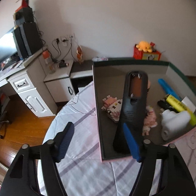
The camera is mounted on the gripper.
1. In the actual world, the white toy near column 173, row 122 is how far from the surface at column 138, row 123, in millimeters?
Roughly 65 mm.
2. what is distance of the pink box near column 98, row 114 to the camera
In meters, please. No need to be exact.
Roughly 0.13 m.
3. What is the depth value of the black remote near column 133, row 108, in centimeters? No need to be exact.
Roughly 14 cm.
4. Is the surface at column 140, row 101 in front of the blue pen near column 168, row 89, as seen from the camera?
Yes.
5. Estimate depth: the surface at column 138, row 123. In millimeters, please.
Roughly 131 mm.
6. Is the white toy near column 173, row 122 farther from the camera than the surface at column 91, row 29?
No.
